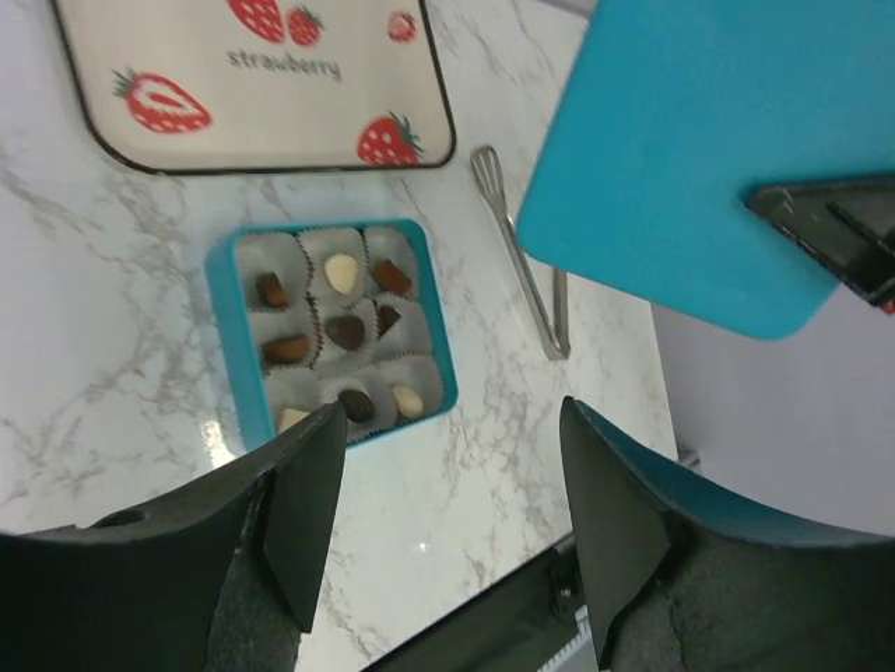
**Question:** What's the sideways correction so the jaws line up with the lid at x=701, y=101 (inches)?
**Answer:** 4.8 inches right.

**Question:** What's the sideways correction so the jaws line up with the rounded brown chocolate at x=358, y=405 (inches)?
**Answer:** 3.3 inches left.

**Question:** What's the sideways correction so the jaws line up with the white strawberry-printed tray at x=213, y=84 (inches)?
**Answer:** 7.8 inches left.

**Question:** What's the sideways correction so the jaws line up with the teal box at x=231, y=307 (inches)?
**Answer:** 6.4 inches left.

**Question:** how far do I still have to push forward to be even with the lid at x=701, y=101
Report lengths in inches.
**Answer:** Around 7.0 inches.

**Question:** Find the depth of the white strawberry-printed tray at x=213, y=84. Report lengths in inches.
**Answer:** Around 17.6 inches.

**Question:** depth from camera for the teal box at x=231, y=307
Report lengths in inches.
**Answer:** Around 15.9 inches.

